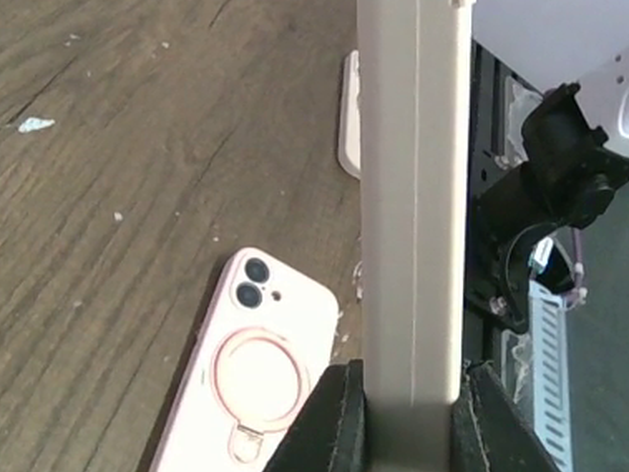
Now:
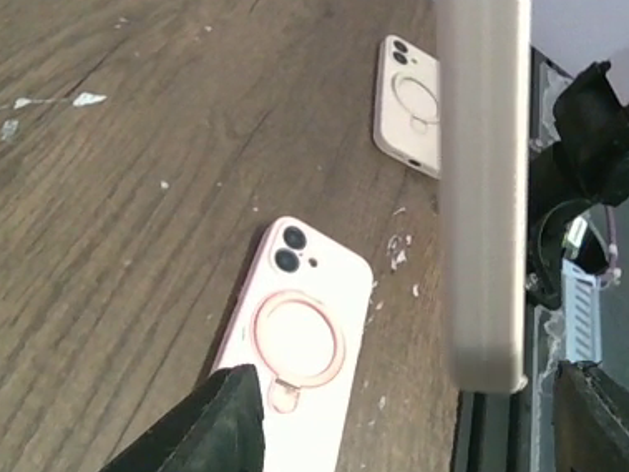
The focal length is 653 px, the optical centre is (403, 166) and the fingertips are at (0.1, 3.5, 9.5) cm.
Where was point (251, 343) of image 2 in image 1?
[211, 387]
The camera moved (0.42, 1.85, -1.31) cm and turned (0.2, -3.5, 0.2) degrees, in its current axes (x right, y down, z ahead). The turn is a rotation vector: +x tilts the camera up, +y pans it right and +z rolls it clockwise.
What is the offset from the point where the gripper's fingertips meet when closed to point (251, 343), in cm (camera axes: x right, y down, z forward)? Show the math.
Same point in image 1: (211, 387)
Lens distortion: small
Corrected for the turn = (211, 387) rotated by (-0.2, 3.5, -0.2) degrees = (254, 387)
Shift in y = 387 - 343 = 44 px
Pixels from centre = 387 - 166 = 221 px
Depth = (focal length × move down - pixels from centre × move ahead) / shift = (653 × 1.85 - 221 × (-1.31)) / 44 = (1208.05 - (-289.51)) / 44 = 1497.56 / 44 = 34.0 cm
Right of the camera = (x - centre x) × depth / focal length = (251 - 403) × 34.0 / 653 = -7.9 cm
Down from the camera = (y - centre y) × depth / focal length = (343 - 166) × 34.0 / 653 = 9.2 cm
From the fingertips = (right, down, depth) - fingertips = (-7.9, 9.2, 34.0) - (0.1, 3.5, 9.5) = (-8.0, 5.7, 24.5) cm
Between the fingers? no
